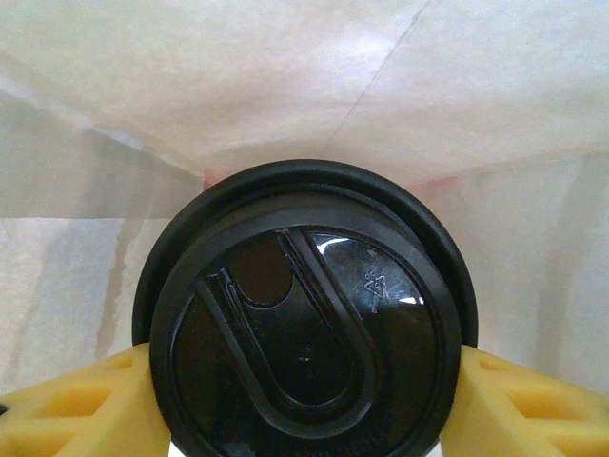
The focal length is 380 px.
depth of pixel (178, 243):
9.1 cm
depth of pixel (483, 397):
6.9 cm
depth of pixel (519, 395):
7.0 cm
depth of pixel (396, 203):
9.2 cm
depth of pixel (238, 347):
8.1 cm
